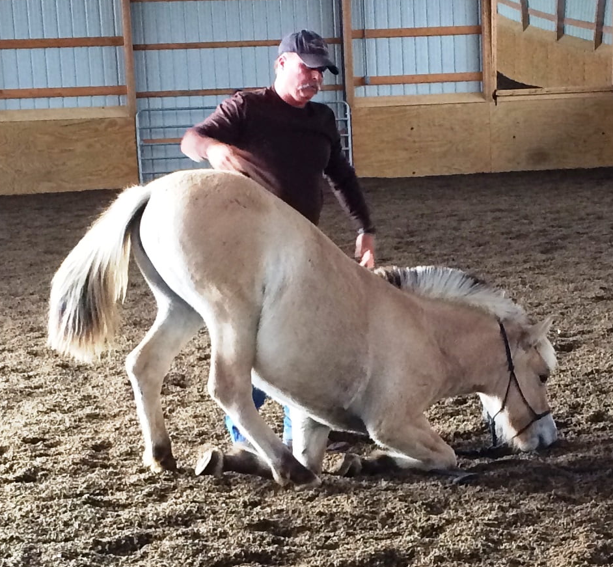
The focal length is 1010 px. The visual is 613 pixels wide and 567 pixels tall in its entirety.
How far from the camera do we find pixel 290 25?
1438 centimetres

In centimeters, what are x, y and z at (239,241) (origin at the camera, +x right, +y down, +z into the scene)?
(-22, -14, 336)

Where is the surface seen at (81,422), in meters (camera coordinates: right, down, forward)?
(-0.97, 0.60, 4.39)

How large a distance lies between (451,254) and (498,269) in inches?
29.1

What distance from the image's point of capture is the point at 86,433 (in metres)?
4.25

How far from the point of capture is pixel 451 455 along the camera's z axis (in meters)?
3.67

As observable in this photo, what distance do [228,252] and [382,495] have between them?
968 millimetres

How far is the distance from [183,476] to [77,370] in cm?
167

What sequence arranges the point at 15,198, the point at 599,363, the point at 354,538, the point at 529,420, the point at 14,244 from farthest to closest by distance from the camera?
the point at 15,198 > the point at 14,244 > the point at 599,363 > the point at 529,420 > the point at 354,538

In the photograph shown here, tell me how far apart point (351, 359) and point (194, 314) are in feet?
2.06

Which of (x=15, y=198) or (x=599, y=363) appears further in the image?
(x=15, y=198)

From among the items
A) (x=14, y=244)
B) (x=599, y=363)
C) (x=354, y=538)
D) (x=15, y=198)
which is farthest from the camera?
(x=15, y=198)

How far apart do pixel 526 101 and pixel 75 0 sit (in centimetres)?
674

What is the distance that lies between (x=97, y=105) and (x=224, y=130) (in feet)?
35.9

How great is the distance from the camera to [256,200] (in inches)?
135

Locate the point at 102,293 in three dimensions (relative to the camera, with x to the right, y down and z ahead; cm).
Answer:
(-73, 4, 360)

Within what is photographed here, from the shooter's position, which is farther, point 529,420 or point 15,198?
point 15,198

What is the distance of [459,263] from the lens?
773 centimetres

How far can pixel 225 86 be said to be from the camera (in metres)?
14.4

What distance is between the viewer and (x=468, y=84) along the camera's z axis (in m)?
15.0

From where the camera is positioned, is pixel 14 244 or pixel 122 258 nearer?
pixel 122 258

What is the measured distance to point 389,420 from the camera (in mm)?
3571

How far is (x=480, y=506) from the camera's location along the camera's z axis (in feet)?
11.0
